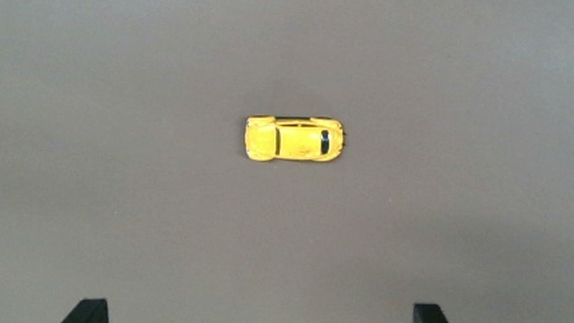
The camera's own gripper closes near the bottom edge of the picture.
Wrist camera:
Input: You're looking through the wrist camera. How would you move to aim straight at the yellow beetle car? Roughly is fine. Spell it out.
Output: Three millimetres right, three millimetres up
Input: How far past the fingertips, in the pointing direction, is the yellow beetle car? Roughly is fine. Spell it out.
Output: Three hundred eighty-four millimetres
